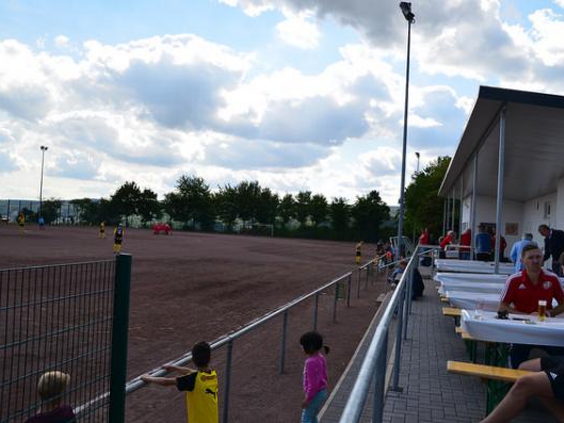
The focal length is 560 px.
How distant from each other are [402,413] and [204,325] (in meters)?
6.65

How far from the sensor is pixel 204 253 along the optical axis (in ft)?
108

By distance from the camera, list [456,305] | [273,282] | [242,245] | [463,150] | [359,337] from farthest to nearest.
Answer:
[242,245]
[273,282]
[463,150]
[359,337]
[456,305]

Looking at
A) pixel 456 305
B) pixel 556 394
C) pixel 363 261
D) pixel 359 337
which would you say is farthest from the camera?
pixel 363 261

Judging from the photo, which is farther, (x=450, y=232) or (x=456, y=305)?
(x=450, y=232)

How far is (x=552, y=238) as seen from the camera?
12.2 metres

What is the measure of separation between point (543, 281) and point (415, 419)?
2202mm

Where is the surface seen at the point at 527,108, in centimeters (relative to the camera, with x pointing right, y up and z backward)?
(369, 156, -838)

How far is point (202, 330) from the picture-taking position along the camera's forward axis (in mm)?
10494

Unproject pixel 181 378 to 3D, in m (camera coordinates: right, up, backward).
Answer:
(-0.79, -1.33, -4.48)

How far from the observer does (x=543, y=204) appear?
2328cm

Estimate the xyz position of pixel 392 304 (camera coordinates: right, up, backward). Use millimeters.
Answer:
(699, -585, -3536)

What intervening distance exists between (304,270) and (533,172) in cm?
1150

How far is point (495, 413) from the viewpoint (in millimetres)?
3730

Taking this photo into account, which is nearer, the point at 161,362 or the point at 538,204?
the point at 161,362

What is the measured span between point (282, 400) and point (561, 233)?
326 inches

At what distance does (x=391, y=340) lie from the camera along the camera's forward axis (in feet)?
26.1

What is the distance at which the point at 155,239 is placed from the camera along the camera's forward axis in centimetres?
4798

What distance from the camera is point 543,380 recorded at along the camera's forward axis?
3697mm

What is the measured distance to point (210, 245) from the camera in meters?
42.3

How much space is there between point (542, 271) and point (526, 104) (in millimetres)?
3179

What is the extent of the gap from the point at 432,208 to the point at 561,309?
47665 mm

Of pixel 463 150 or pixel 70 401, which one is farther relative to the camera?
pixel 463 150
